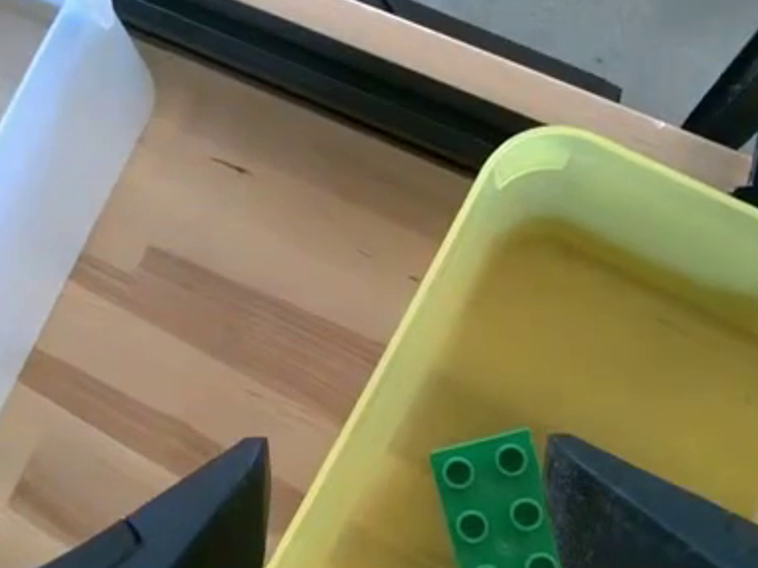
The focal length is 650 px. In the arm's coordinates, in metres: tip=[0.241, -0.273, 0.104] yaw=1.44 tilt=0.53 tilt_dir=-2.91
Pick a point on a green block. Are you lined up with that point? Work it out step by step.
Green block: at (487, 470)
Going straight down, the gripper lands at: (442, 451)
Error right in the picture ≈ 0.012 m
Error up in the picture ≈ -0.005 m
Picture right, in the arm's axes = (cos(yaw), sin(yaw)) = (cos(1.44), sin(1.44)) = (0.130, 0.991)
Picture up, in the arm's axes = (-sin(yaw), cos(yaw)) = (-0.991, 0.130)
Move = error right × picture right + error up × picture up = 0.012 × (0.130, 0.991) + (-0.005) × (-0.991, 0.130) = (0.007, 0.011) m
Goal = tip + move = (0.241, -0.273) + (0.007, 0.011) = (0.248, -0.262) m
Distance to move = √(0.007² + 0.011²) = 0.013 m
Lined up (within 0.02 m)? 0.013 < 0.02, so yes
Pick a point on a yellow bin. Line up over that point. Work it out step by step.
Yellow bin: at (638, 317)
Going straight down, the gripper lands at: (442, 451)
Error right in the picture ≈ 0.061 m
Error up in the picture ≈ 0.043 m
Picture right, in the arm's axes = (cos(yaw), sin(yaw)) = (cos(1.44), sin(1.44)) = (0.130, 0.991)
Picture up, in the arm's axes = (-sin(yaw), cos(yaw)) = (-0.991, 0.130)
Move = error right × picture right + error up × picture up = 0.061 × (0.130, 0.991) + 0.043 × (-0.991, 0.130) = (-0.035, 0.066) m
Goal = tip + move = (0.241, -0.273) + (-0.035, 0.066) = (0.206, -0.207) m
Distance to move = √((-0.035)² + 0.066²) = 0.075 m
Lined up to begin with (within 0.02 m)? 0.075 ≥ 0.02, so no
